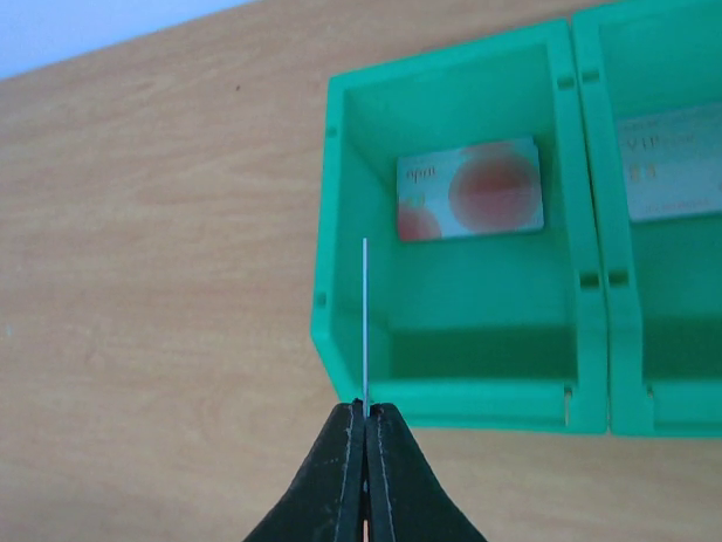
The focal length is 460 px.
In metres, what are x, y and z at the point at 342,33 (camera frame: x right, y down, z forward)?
(-0.015, -0.188, 0.361)

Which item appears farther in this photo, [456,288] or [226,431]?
[226,431]

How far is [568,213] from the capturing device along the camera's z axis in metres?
0.18

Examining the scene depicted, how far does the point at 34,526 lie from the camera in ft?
1.11

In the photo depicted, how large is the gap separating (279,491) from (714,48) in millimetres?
321

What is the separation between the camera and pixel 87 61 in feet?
1.63

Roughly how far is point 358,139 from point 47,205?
14.34 inches

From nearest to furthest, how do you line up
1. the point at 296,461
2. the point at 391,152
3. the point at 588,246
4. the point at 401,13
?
the point at 588,246, the point at 296,461, the point at 391,152, the point at 401,13

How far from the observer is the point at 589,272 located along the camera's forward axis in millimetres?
172

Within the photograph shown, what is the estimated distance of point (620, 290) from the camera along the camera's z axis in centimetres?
16.4

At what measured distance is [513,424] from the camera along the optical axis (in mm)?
208

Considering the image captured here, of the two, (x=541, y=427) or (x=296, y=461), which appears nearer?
(x=541, y=427)

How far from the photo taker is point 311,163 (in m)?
0.34

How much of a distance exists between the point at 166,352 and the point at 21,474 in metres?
0.16

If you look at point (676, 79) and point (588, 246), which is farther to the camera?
point (676, 79)

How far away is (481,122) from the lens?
26.5 cm

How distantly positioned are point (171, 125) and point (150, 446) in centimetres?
26.8

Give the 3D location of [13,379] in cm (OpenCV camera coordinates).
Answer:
(-29.9, 9.4, 39.3)

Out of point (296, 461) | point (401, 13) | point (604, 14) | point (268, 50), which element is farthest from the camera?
point (268, 50)

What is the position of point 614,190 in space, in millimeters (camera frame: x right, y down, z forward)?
(97, -31, 175)

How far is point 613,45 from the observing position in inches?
8.10

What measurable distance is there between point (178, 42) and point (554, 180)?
38.5cm

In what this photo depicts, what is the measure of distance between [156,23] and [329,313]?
16.98 inches
